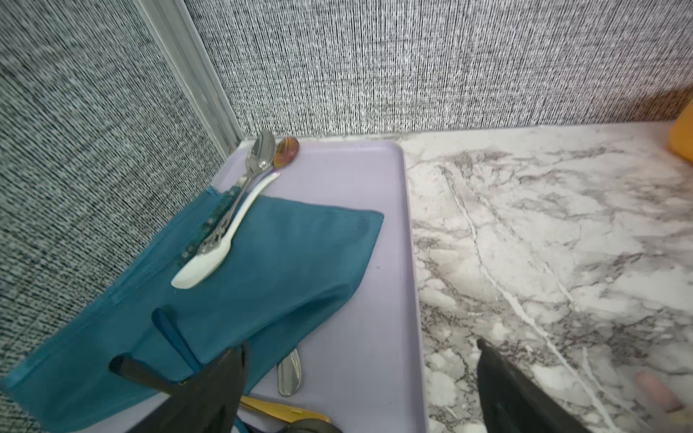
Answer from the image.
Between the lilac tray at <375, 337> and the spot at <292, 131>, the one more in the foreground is the lilac tray at <375, 337>.
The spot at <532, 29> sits 34.7 cm from the camera.
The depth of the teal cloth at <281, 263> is 24.9 cm.
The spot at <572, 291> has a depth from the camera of 21.5 cm.
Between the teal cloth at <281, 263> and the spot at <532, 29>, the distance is 45.6 cm.
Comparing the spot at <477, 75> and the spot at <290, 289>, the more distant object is the spot at <477, 75>.
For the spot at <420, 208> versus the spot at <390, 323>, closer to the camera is the spot at <390, 323>.
